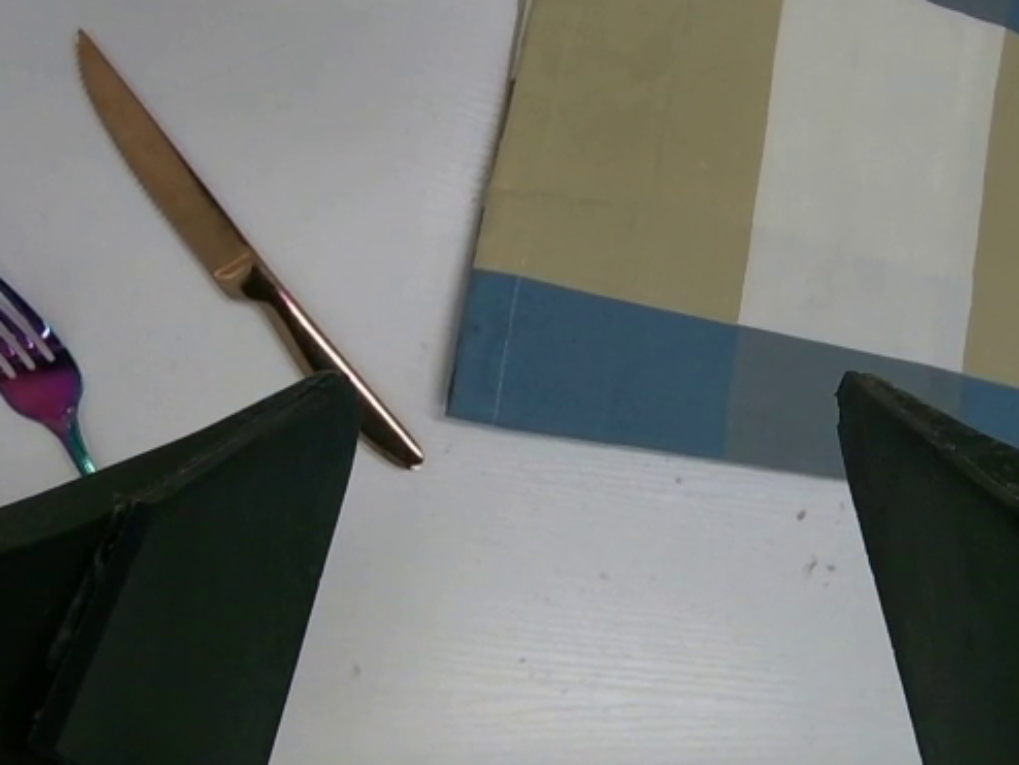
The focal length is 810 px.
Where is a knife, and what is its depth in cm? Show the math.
Position in the image: (155, 161)
Edges: (79, 69), (399, 465)
Apparent span = √((399 - 79)² + (465 - 69)²) = 509 px
Real span ≈ 20.1 cm
Distance from the camera = focal length · real span / apparent span = 810 · 20.1 / 509 = 32.0 cm
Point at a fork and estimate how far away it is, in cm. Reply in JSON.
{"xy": [27, 361], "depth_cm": 30.0}
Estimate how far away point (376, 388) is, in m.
0.34
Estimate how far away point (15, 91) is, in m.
0.30
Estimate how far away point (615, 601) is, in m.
0.38
